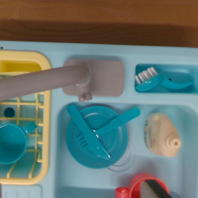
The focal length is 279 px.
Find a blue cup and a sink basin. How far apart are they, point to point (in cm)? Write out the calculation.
Blue cup: pixel (5, 144), depth ~ 43.6 cm
Sink basin: pixel (191, 161), depth ~ 41.9 cm
Offset in the image plane ~ 28.1 cm
Depth offset = 43.6 - 41.9 = 1.7 cm
Straight-line distance = sqrt(offset in the image plane**2 + depth offset**2) = sqrt(28.1**2 + 1.7**2) = 28.2 cm
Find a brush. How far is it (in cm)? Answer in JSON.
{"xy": [152, 80], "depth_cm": 37.8}
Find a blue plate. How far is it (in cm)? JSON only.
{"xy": [81, 150], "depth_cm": 44.2}
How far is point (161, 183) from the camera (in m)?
0.425
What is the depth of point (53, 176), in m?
0.393
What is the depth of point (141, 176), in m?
0.433
